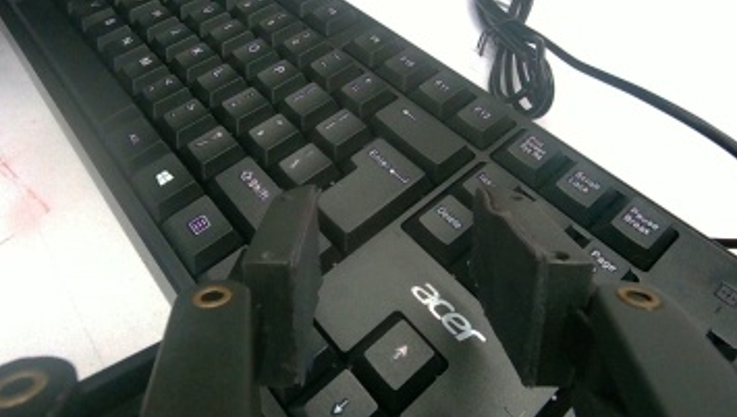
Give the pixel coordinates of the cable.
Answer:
(507, 42)

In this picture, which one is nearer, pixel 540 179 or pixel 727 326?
pixel 727 326

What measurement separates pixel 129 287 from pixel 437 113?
120 mm

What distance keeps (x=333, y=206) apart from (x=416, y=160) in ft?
0.110

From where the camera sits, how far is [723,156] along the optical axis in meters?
0.181

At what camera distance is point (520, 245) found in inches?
3.07

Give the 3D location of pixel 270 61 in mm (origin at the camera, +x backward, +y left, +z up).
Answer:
(-180, 40, 60)

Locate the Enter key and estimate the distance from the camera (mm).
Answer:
[385,181], 143 mm

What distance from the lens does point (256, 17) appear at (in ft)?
0.638

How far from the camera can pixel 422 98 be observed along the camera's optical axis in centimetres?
16.6

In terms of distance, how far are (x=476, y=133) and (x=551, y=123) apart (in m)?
0.055

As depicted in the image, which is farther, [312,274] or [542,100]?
[542,100]

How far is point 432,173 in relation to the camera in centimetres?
14.7

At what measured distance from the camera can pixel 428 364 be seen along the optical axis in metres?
0.114

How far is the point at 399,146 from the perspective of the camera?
154 millimetres

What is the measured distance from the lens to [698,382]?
2.14 inches

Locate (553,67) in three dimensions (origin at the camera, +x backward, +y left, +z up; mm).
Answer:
(-210, -86, 66)

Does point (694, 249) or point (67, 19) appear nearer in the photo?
point (694, 249)

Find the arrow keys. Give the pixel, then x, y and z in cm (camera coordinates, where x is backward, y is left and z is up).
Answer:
(395, 353), at (-11.5, -0.7, -3.7)

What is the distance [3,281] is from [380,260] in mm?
125
